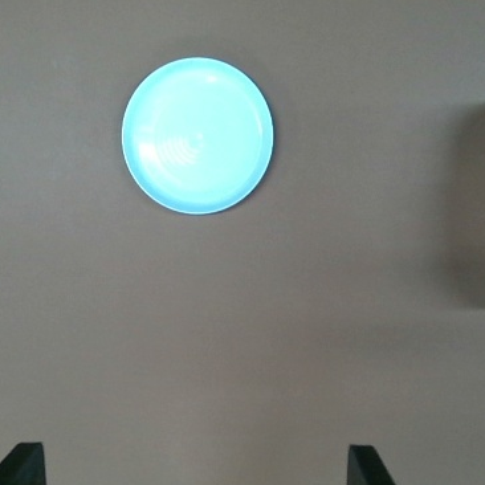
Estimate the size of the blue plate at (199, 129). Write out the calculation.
Real size ≈ 18.5 cm
Edges: (197, 58), (197, 214)
Apparent size = 214 - 58 = 156 px
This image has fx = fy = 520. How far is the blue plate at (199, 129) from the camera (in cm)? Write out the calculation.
Depth = focal length · real size / apparent size = 520 · 18.5 / 156 = 61.7 cm
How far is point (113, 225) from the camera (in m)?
0.666
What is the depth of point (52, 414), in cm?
71.5
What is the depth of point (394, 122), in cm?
63.1
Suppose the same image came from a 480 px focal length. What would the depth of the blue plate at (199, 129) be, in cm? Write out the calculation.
Depth = focal length · real size / apparent size = 480 · 18.5 / 156 = 56.9 cm
